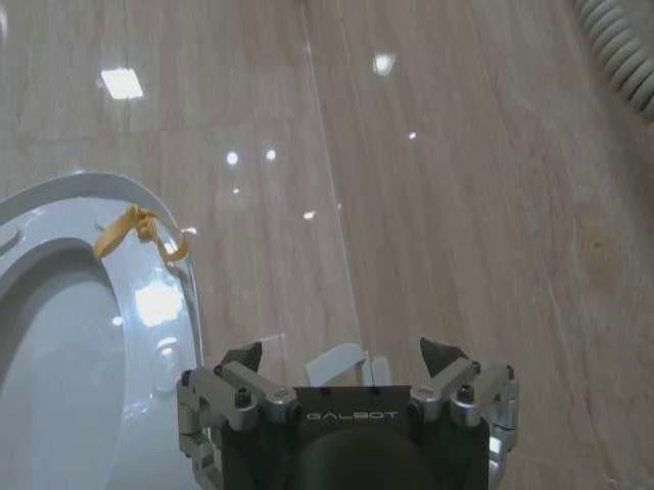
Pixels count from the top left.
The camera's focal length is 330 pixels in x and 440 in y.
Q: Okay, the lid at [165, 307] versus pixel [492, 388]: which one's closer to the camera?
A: It looks like pixel [492, 388] is nearer.
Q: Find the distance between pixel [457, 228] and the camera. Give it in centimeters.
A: 37.5 cm.
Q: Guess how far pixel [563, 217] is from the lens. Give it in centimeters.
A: Looks like 24.6 cm.
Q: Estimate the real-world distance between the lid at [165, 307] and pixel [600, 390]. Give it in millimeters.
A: My estimate is 426 mm.
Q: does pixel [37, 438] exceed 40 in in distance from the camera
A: no
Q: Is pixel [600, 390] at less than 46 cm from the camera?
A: yes
